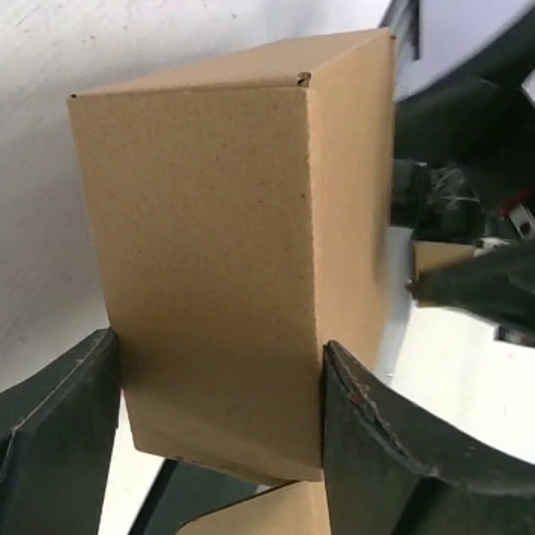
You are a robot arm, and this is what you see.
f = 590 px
(1) Exercise: find the lateral displacement from the fingertips to the creased brown paper box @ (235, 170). (Unit: cm) Return JSON. Count right as positive.
Solution: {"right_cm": 0.4}
(2) Along the tool's pointing axis, how far past the tip is the creased brown paper box, in cm? Return JSON.
Solution: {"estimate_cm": 0.8}
